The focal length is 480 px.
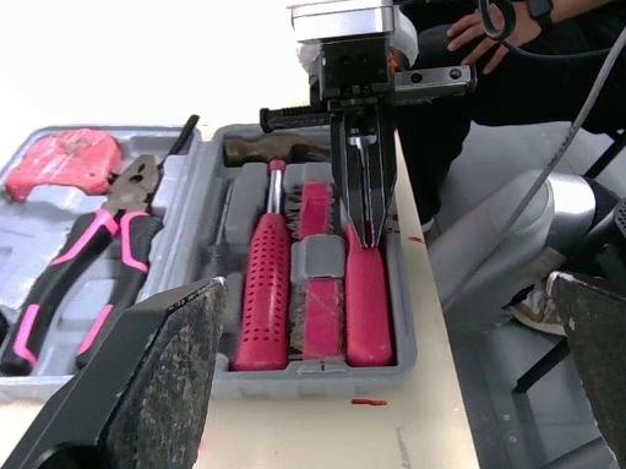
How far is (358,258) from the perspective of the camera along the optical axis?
0.25 metres

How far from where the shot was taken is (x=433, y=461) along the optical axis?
0.20 meters

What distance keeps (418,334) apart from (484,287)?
205 mm

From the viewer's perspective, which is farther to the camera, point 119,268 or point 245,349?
point 119,268

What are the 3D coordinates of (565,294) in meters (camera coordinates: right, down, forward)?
(0.052, 0.012, 0.094)

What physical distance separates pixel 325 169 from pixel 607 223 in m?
0.20

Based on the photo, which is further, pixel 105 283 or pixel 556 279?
pixel 105 283

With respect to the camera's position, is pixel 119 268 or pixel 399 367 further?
pixel 119 268

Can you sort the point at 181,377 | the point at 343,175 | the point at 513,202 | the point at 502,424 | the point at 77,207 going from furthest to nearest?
1. the point at 502,424
2. the point at 513,202
3. the point at 77,207
4. the point at 343,175
5. the point at 181,377

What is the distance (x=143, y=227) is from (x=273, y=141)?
102 mm

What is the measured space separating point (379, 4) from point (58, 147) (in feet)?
0.79

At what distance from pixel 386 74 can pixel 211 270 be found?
0.429 ft

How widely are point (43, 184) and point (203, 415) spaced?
0.27m

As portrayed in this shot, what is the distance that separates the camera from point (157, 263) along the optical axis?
24.8 centimetres

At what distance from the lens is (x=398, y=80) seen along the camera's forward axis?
23.2 cm

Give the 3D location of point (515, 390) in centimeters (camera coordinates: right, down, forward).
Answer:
(38.8, 29.9, 88.9)

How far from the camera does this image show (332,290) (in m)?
0.24

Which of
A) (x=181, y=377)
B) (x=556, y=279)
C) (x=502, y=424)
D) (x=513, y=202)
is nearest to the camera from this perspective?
(x=181, y=377)

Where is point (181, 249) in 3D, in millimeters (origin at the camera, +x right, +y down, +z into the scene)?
(-68, 8, 258)

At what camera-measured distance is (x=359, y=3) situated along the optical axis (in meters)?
0.18

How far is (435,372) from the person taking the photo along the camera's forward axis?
0.22 metres

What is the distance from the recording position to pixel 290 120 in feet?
0.88

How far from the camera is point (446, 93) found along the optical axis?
0.763 feet
